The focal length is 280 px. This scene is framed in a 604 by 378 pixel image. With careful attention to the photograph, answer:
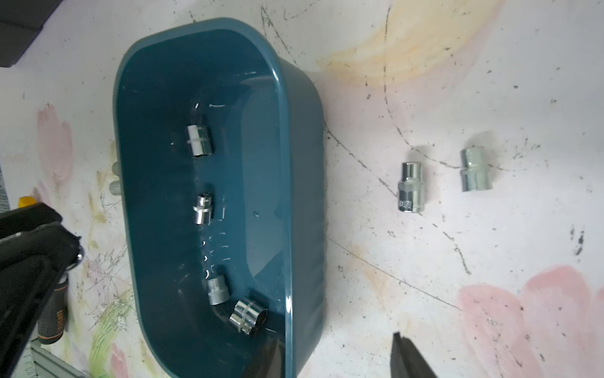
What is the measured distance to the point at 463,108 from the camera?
15.7 cm

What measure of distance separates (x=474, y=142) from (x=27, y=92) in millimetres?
631

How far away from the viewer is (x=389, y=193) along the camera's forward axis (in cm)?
18.8

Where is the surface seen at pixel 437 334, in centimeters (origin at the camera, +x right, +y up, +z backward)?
(9.4, -9.4, -18.1)

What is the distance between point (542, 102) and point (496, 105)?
0.02 metres

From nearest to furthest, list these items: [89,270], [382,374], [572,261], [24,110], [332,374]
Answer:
[572,261] → [382,374] → [332,374] → [89,270] → [24,110]

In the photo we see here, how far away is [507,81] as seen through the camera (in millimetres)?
143

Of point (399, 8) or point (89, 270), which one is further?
point (89, 270)

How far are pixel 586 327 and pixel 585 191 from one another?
71 mm

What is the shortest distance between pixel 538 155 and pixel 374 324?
0.497 ft

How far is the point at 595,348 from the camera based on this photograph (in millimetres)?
134

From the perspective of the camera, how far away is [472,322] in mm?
167

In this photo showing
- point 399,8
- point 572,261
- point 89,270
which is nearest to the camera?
point 572,261

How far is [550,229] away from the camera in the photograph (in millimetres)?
139

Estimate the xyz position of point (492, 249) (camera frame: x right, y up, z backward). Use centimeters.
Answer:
(11.7, -3.4, -15.6)

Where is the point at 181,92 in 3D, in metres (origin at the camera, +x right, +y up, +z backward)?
(-0.103, 0.078, -0.258)

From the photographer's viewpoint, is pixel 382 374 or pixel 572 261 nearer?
pixel 572 261

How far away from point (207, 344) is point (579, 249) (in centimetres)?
29.6

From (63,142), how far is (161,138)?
0.29m

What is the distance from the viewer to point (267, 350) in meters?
0.09

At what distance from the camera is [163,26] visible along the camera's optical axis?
29.3cm

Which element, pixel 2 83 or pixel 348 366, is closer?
pixel 348 366

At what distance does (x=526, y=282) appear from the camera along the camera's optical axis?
0.15m
